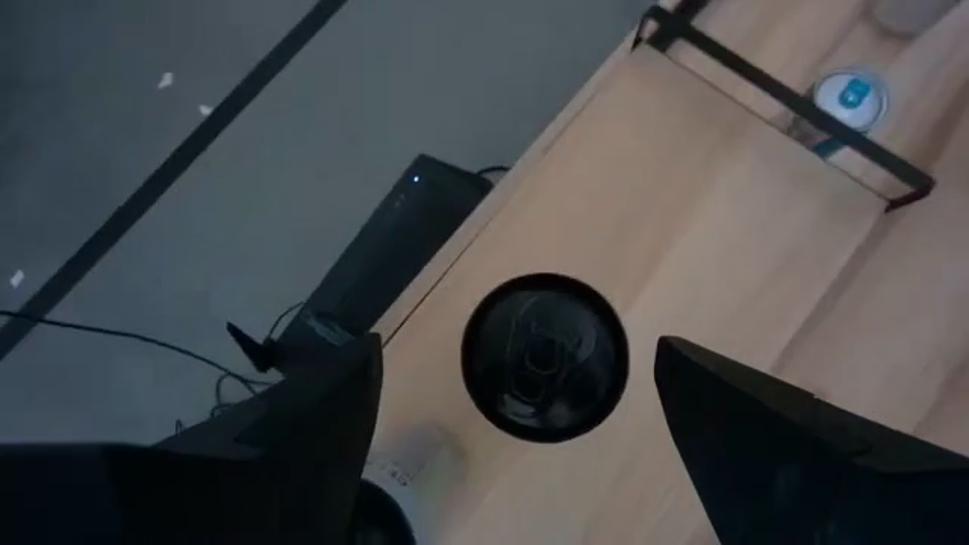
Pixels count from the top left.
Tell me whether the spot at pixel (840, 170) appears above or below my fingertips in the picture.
above

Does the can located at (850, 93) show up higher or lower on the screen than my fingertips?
higher

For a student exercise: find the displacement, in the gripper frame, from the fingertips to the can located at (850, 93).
24.8 cm right / 6.1 cm up / 27.5 cm forward

